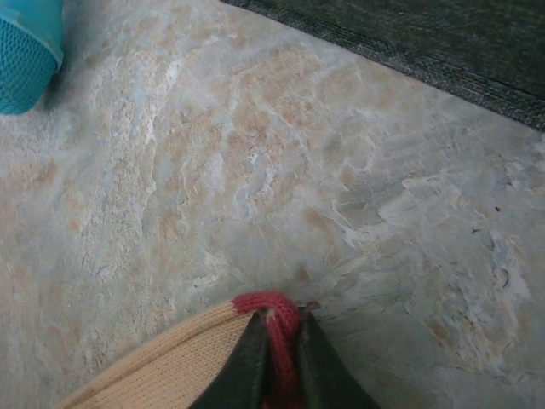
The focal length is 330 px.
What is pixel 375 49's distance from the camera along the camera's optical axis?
0.10 m

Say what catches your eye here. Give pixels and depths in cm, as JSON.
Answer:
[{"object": "table", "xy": [256, 170], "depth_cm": 11.5}]

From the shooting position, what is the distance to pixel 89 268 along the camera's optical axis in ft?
0.44

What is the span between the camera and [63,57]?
0.17m

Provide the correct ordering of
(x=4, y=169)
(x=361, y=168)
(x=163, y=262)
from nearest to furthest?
(x=361, y=168) → (x=163, y=262) → (x=4, y=169)

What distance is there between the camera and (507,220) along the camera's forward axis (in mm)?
85

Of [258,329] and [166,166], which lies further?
[166,166]

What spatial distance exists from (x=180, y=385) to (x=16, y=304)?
9.5 cm

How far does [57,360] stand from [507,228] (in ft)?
0.54

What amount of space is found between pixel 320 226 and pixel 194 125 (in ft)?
0.21

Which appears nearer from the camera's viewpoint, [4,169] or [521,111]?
[521,111]

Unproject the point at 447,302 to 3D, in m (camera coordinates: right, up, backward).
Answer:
(0.045, -0.026, -0.086)

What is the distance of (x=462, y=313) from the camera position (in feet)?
0.28

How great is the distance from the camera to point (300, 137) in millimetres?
112

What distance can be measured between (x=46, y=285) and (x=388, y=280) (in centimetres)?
14.0

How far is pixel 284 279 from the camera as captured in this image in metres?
0.10

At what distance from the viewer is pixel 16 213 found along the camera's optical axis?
160 millimetres

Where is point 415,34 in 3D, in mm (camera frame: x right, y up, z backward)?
(43, 52, -101)
